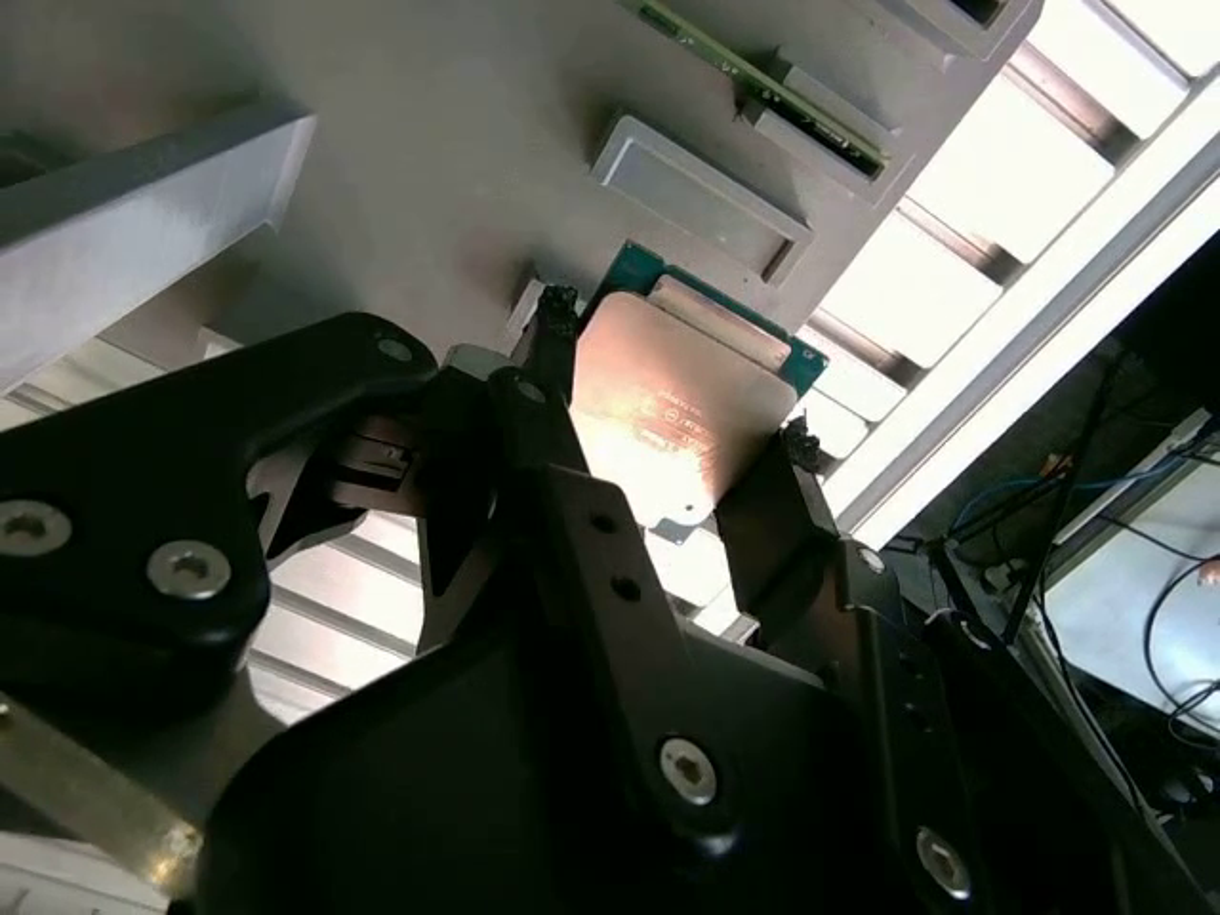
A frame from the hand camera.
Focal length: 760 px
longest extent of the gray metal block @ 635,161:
5.7 cm
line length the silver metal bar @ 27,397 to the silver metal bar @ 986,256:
30.5 cm
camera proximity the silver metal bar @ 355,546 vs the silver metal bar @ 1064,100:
the silver metal bar @ 1064,100
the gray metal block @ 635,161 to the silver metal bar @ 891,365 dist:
10.5 cm
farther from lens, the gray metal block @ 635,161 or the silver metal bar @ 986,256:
the silver metal bar
